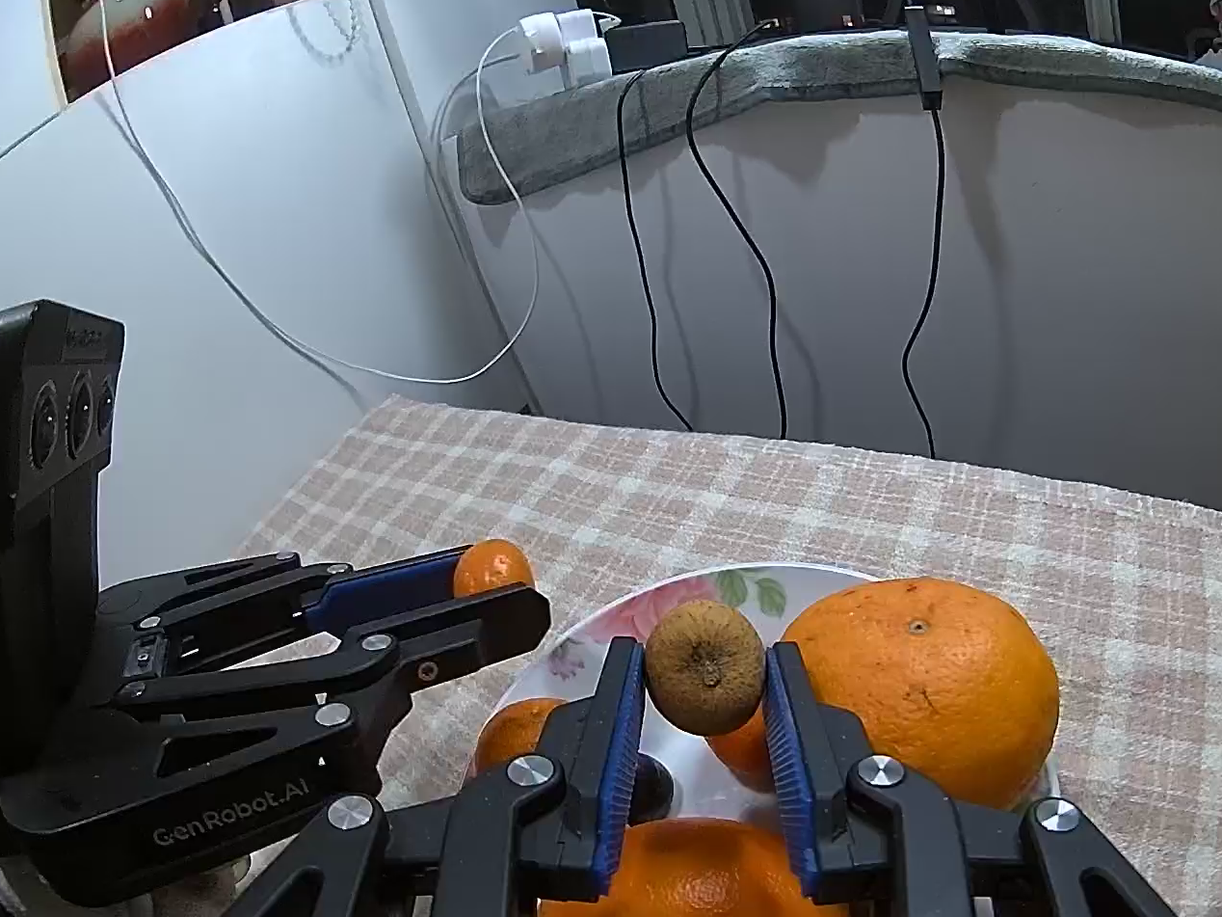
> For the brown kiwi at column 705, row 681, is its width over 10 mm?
Yes.
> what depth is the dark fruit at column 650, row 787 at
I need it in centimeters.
Approximately 17.0 cm.
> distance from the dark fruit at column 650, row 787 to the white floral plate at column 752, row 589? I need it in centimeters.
Approximately 7.7 cm.
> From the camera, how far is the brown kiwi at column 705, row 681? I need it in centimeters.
Approximately 10.9 cm.
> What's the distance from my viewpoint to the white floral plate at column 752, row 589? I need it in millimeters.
Approximately 208 mm.
